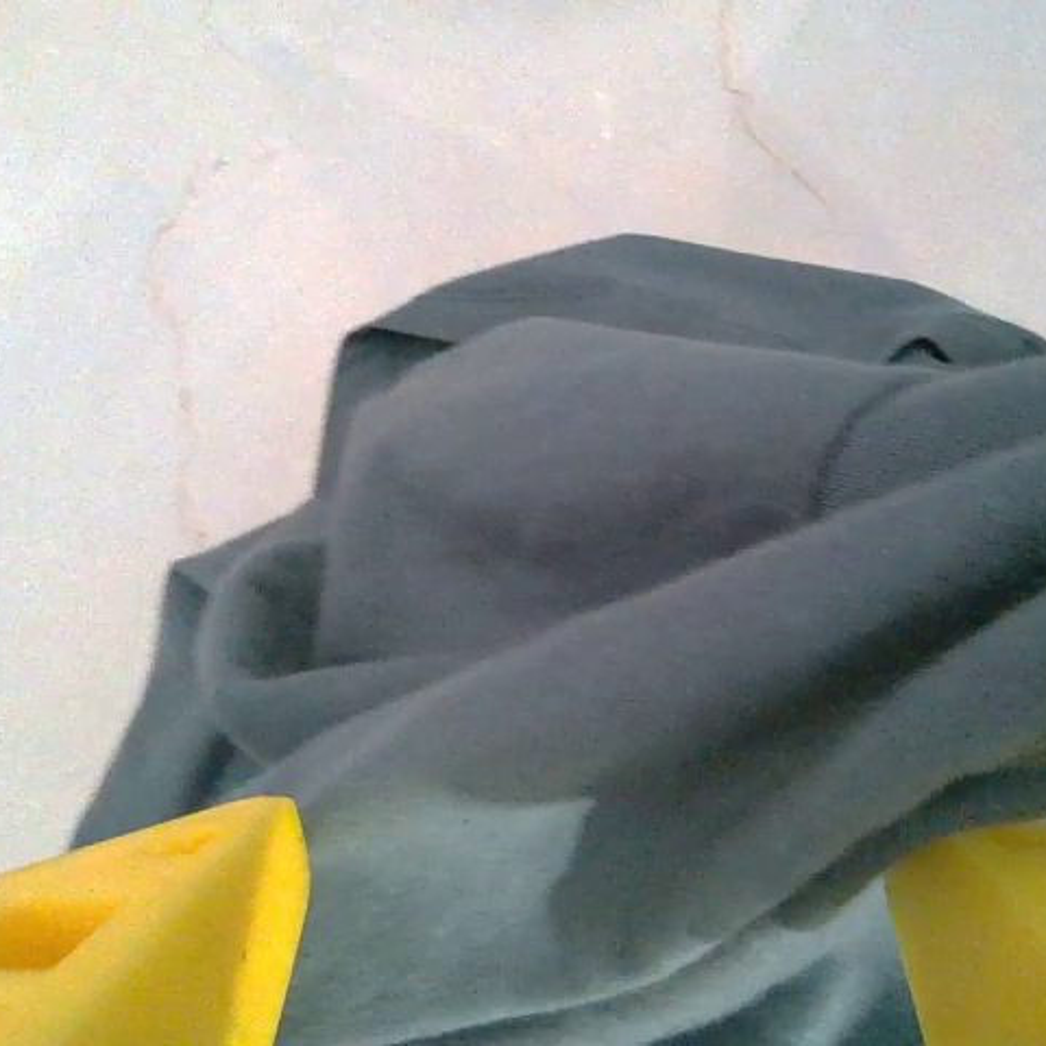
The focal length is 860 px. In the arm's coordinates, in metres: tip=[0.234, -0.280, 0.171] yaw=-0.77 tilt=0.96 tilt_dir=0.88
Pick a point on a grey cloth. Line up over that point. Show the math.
Grey cloth: at (709, 578)
Spot straight below the gripper: (597, 840)
Offset right in the picture ≈ 0.014 m
Offset up in the picture ≈ 0.025 m
Picture right, in the arm's axes = (cos(yaw), sin(yaw)) = (cos(-0.77), sin(-0.77)) = (0.718, -0.696)
Picture up, in the arm's axes = (-sin(yaw), cos(yaw)) = (0.696, 0.718)
Move = offset right × picture right + offset up × picture up = 0.014 × (0.718, -0.696) + 0.025 × (0.696, 0.718) = (0.027, 0.008) m
New position = tip + move = (0.234, -0.280) + (0.027, 0.008) = (0.261, -0.272) m
Distance to move = √(0.027² + 0.008²) = 0.028 m
Lined up before the move (within 0.02 m)? 0.028 ≥ 0.02, so no
